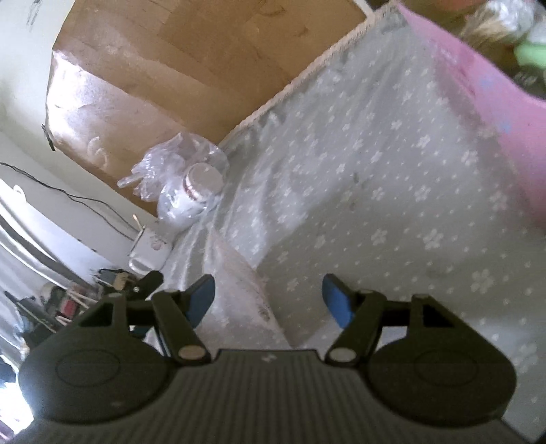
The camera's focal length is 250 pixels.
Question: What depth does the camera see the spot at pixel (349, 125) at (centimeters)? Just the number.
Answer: 25.7

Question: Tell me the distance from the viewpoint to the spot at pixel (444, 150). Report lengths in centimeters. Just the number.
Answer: 13.8

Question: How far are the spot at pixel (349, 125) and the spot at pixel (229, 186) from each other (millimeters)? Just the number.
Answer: 262

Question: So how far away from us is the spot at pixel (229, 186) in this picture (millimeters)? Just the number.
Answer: 461

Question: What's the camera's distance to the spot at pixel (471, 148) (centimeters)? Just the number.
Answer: 11.8

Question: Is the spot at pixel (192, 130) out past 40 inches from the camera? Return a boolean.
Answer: False

